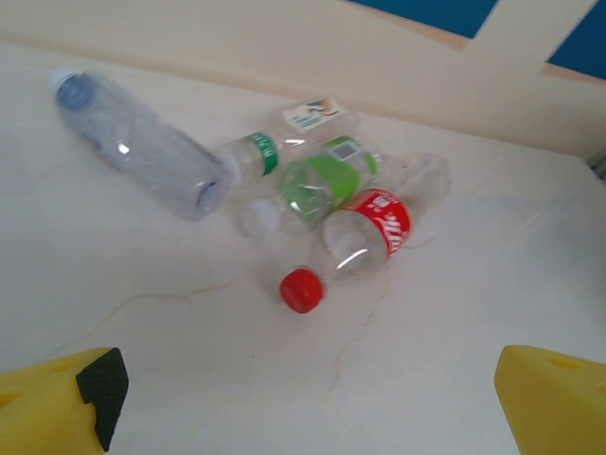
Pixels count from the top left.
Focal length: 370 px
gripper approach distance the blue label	26.4 cm
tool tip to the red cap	16.5 cm
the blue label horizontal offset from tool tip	left 20.0 cm
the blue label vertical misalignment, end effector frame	up 3.7 cm
